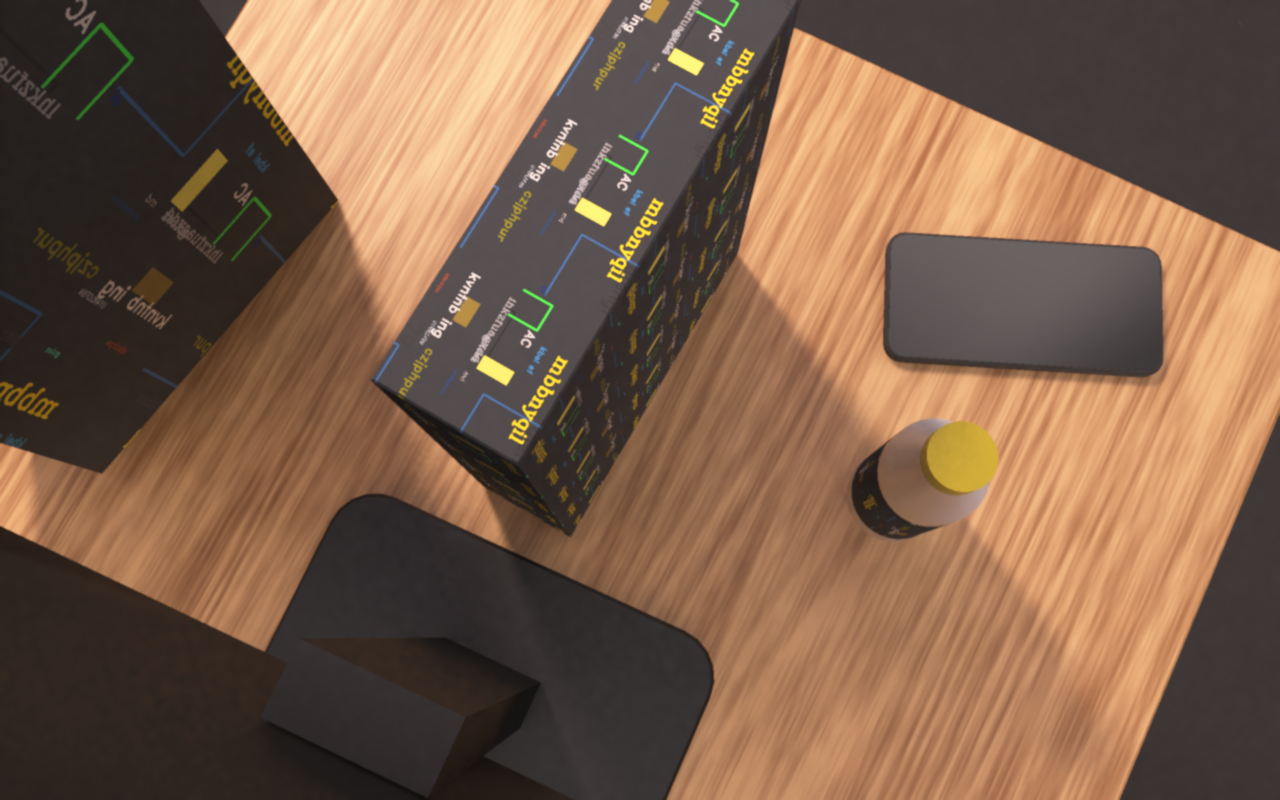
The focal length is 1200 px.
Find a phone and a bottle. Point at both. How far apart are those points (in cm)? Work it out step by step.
Phone: at (1023, 305), depth ≈ 65.9 cm
Bottle: at (922, 479), depth ≈ 52.2 cm
Difference across the image ≈ 12.3 cm
Depth difference = 65.9 - 52.2 = 13.7 cm
Straight-line distance = √(difference across the image² + depth difference²) = √(12.3² + 13.7²) = 18.4 cm
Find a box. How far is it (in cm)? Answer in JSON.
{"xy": [595, 251], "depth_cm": 38.5}
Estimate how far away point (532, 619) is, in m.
0.625
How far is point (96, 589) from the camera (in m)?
0.453
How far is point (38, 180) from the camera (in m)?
0.454
